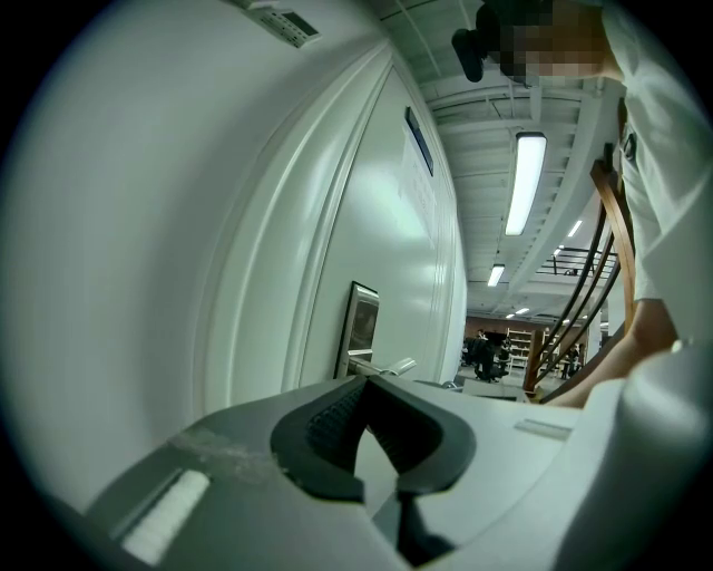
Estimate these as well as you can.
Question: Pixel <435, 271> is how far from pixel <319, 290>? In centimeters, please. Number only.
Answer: 58.2

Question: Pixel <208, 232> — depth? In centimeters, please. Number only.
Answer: 10.1

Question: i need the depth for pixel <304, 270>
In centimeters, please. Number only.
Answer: 17.3

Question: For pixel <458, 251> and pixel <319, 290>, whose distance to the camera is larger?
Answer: pixel <458, 251>

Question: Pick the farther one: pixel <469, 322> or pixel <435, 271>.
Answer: pixel <469, 322>

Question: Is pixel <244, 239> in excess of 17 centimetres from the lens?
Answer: nope

